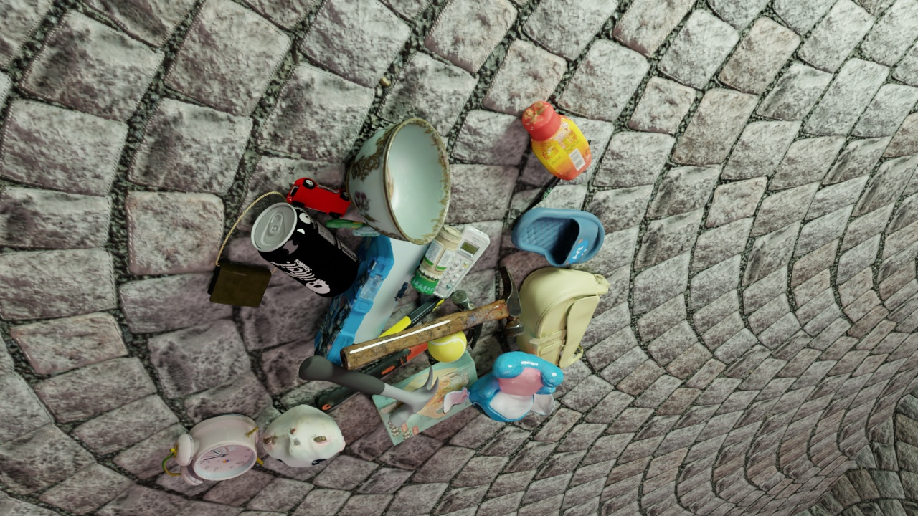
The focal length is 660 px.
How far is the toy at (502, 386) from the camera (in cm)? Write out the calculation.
Edges: (446, 394), (549, 414)
Actual span ≈ 19.1 cm
Apparent span = √((549 - 446)² + (414 - 394)²) = 105 px
Depth = focal length · actual span / apparent span = 660 · 19.1 / 105 = 120.1 cm
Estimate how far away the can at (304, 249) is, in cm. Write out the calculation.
Edges: (258, 215), (353, 282)
Actual span ≈ 15.6 cm
Apparent span = √((353 - 258)² + (282 - 215)²) = 116 px
Depth = focal length · actual span / apparent span = 660 · 15.6 / 116 = 88.8 cm
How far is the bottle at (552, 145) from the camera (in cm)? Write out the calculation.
Edges: (530, 105), (581, 173)
Actual span ≈ 12.3 cm
Apparent span = √((581 - 530)² + (173 - 105)²) = 85 px
Depth = focal length · actual span / apparent span = 660 · 12.3 / 85 = 95.5 cm
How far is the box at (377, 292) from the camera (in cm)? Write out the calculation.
Edges: (397, 240), (335, 363)
Actual span ≈ 21.1 cm
Apparent span = √((397 - 335)² + (363 - 240)²) = 138 px
Depth = focal length · actual span / apparent span = 660 · 21.1 / 138 = 100.9 cm
